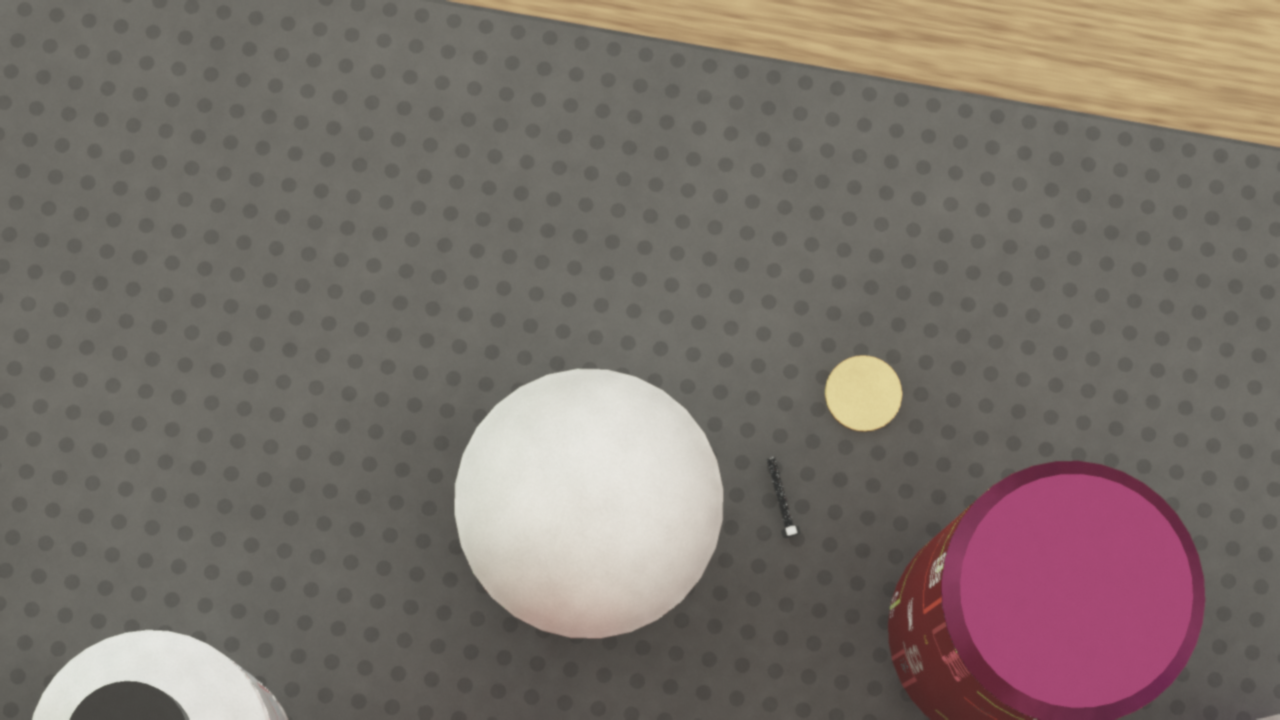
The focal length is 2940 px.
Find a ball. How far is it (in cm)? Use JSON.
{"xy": [588, 503], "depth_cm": 77.6}
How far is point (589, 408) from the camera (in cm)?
78.7
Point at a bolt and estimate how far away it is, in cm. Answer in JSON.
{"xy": [782, 501], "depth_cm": 84.9}
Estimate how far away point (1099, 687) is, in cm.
72.4
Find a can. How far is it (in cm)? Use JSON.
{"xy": [1049, 601], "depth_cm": 72.7}
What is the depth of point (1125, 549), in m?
0.73
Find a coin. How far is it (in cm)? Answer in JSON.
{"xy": [863, 393], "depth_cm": 85.7}
